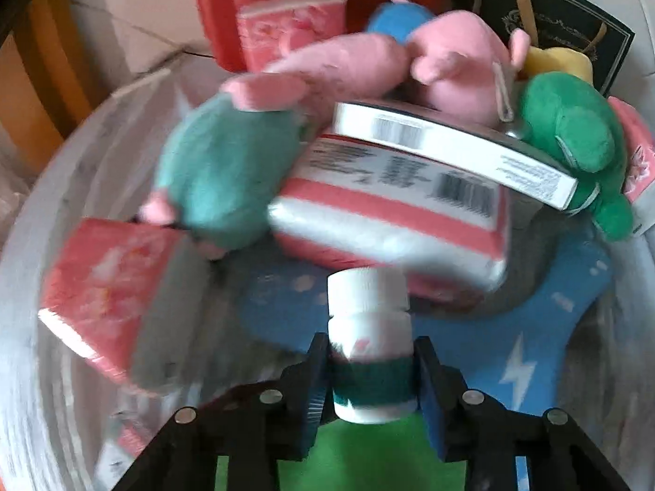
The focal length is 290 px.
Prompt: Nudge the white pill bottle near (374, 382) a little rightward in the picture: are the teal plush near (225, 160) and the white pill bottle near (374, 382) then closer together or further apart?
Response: further apart

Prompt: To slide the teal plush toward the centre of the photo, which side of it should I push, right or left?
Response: left

